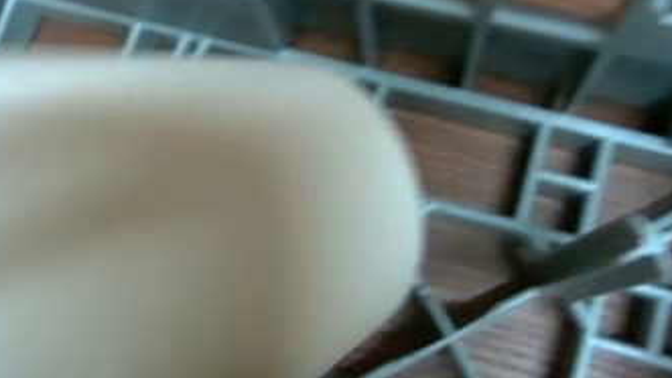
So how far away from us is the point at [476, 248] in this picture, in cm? 22.0 cm, roughly.
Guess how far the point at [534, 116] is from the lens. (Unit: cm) Estimated at 21.0 cm.
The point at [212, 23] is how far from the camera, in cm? That's 21.5 cm.
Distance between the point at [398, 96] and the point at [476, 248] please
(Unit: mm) Best guess: 56 mm.
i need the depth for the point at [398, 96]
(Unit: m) Around 0.222 m.
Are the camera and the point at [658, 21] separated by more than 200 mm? Nope.
